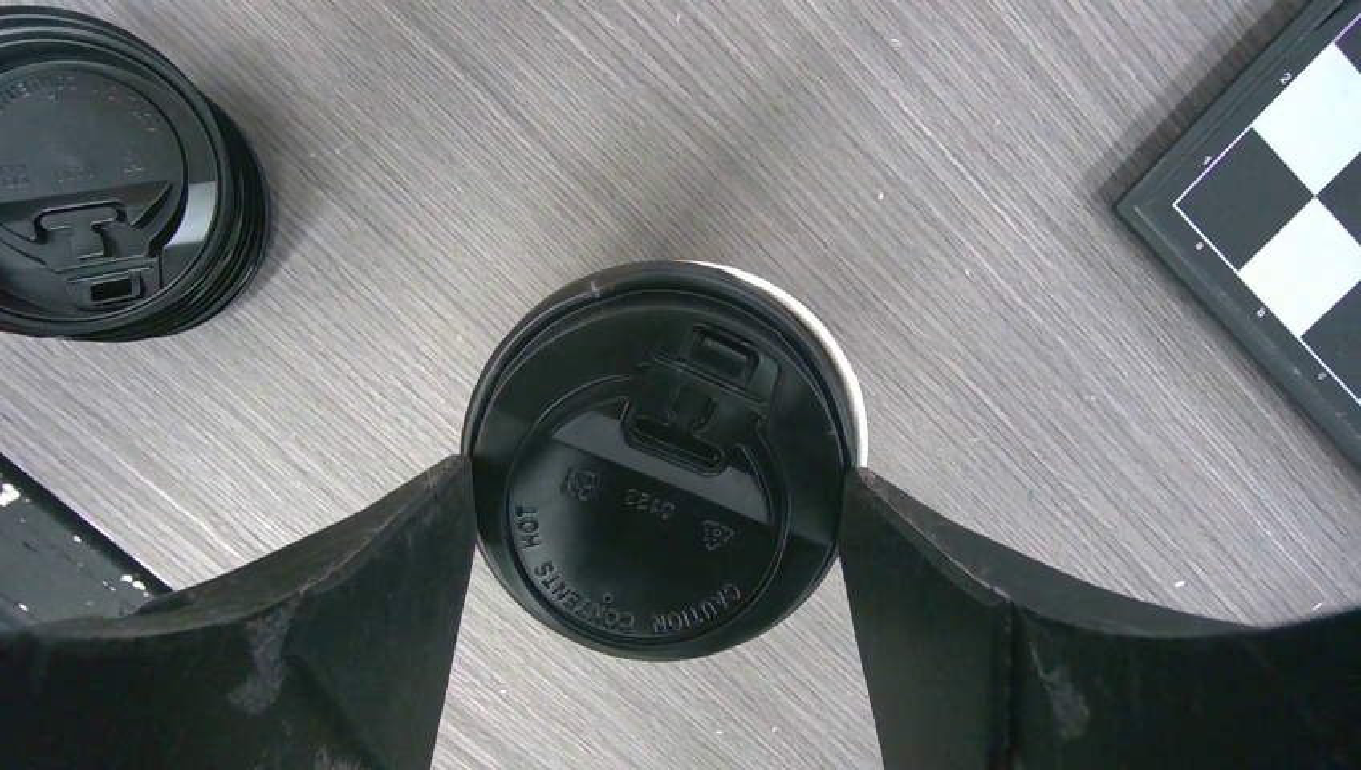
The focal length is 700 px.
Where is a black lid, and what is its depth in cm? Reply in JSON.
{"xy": [658, 432], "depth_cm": 14.4}
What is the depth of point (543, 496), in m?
0.15
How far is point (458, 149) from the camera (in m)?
0.25
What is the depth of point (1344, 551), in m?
0.29
